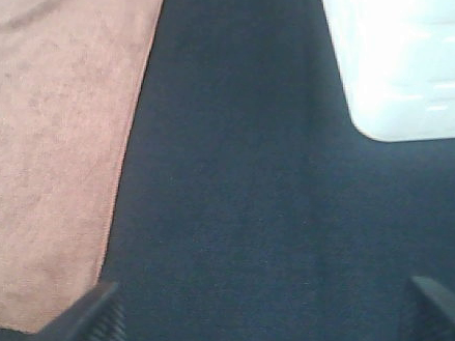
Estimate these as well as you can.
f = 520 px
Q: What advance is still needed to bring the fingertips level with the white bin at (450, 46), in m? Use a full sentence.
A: Looking down the gripper's axis, the fingertips are behind the white bin at (450, 46) by 0.272 metres.
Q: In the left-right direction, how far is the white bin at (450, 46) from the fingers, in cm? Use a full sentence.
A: The side offset from the fingertips to the white bin at (450, 46) works out to 14.0 centimetres to the right.
